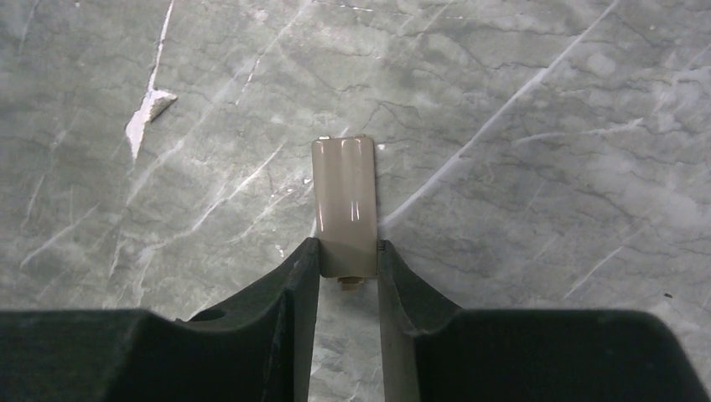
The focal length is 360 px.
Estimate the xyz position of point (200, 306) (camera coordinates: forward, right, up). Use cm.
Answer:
(16.7, -7.5, -4.9)

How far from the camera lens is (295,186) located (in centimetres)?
14.9

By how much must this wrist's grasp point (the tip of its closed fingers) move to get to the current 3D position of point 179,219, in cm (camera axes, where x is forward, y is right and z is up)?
(0.7, -7.3, 1.0)

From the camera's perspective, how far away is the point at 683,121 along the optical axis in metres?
0.132

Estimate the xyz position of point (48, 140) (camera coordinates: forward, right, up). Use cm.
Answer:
(15.0, -13.1, 2.5)

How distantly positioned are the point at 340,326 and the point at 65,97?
14.9 cm

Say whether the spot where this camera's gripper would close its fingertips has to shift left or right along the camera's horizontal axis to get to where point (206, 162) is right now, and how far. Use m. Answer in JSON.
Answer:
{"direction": "left", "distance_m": 0.058}

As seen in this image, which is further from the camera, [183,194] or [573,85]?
[183,194]

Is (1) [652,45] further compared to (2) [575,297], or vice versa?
(2) [575,297]

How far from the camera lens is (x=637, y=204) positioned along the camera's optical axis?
142 mm

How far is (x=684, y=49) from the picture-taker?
0.126m

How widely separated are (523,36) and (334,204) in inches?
3.64

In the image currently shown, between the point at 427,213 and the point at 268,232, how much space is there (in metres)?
0.067

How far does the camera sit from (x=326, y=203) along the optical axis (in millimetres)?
144

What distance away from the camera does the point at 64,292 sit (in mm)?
170

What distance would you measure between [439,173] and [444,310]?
77 millimetres

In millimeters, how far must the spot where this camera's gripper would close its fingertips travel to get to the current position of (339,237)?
5

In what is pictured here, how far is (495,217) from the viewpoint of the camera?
0.147 metres

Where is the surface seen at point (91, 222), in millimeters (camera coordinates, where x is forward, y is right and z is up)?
(159, -119, -10)

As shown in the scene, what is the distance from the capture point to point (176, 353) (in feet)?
0.129

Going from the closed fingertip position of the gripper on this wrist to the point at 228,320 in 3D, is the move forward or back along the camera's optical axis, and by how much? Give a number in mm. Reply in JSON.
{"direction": "back", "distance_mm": 83}

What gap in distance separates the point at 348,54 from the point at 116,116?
0.097 metres

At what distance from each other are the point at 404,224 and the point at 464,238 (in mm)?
25

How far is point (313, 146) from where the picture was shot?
0.140m
